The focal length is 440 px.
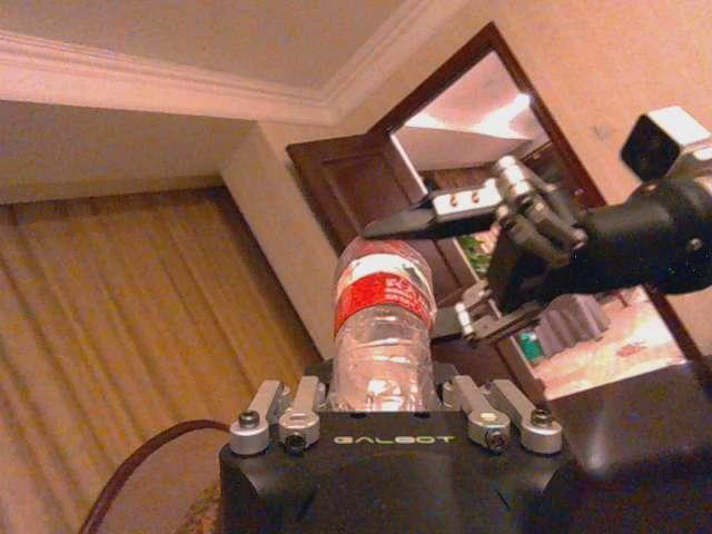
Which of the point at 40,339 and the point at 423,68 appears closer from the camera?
the point at 40,339

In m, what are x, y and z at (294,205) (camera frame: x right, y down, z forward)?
(-0.294, -0.314, 2.028)

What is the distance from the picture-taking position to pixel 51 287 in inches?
65.68

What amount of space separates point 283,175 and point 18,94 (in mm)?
988

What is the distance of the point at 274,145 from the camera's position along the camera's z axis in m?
2.038

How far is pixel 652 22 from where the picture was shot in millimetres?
1618

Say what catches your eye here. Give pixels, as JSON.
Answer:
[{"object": "red-label bottle", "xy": [382, 323]}]

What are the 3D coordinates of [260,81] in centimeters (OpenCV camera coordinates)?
(-46.7, -92.2, 209.8)

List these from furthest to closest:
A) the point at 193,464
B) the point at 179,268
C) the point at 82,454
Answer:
the point at 179,268 → the point at 82,454 → the point at 193,464

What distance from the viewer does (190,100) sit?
5.783 feet

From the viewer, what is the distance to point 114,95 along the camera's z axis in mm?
1520

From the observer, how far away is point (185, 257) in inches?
84.73

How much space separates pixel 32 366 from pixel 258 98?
1.440 metres

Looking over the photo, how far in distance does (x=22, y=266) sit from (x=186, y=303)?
24.79 inches

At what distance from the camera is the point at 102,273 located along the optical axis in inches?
72.27

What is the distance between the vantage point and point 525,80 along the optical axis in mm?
1867

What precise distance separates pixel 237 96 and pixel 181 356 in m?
1.183

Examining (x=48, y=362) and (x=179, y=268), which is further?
(x=179, y=268)
